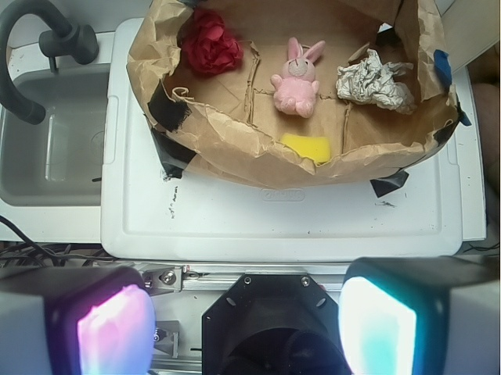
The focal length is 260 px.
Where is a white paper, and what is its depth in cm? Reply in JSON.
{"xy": [375, 82], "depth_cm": 25.4}
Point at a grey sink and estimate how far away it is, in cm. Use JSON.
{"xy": [52, 141], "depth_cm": 32.5}
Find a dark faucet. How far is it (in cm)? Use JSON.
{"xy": [64, 46], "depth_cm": 29.0}
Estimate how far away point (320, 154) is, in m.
0.260
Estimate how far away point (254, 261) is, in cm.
28.0
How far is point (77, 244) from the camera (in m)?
0.299
